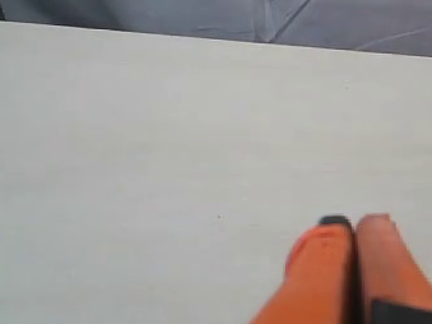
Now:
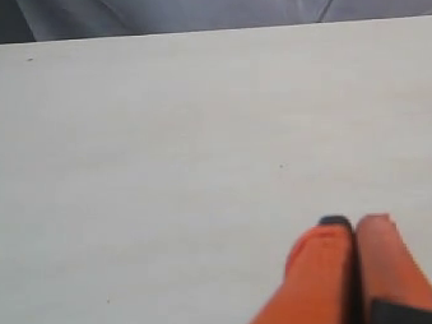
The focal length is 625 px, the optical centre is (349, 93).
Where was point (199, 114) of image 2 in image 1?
[146, 139]
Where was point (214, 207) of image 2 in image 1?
[145, 256]
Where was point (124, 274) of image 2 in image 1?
[48, 323]
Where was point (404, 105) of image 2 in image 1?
[345, 161]
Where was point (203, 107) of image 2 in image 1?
[151, 132]
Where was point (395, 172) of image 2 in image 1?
hidden
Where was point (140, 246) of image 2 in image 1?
[68, 292]
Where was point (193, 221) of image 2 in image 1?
[122, 269]
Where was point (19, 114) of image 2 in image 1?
out of view
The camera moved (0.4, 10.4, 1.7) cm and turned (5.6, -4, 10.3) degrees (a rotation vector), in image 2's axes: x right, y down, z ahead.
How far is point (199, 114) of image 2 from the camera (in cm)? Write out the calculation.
In image 1: (146, 139)
Lens distortion: small
With the camera's turn undone = (146, 139) rotated by (-5.6, 4, -10.3) degrees = (207, 231)
Shift in y = 231 − 114 = 117 px
Pixels from centre = 231 − 93 = 138 px
Depth = (focal length × move down − pixels from centre × move ahead) / shift = (625 × 10.4 − 138 × 1.7) / 117 = (6500 − 234.6) / 117 = 6265.4 / 117 = 53.6 cm
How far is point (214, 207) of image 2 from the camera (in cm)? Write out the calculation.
In image 1: (145, 256)
Lens distortion: small
With the camera's turn undone = (145, 256) rotated by (-5.6, 4, -10.3) degrees = (224, 350)
Shift in y = 350 − 207 = 143 px
Pixels from centre = 350 − 93 = 257 px
Depth = (focal length × move down − pixels from centre × move ahead) / shift = (625 × 10.4 − 257 × 1.7) / 143 = (6500 − 436.9) / 143 = 6063.1 / 143 = 42.4 cm
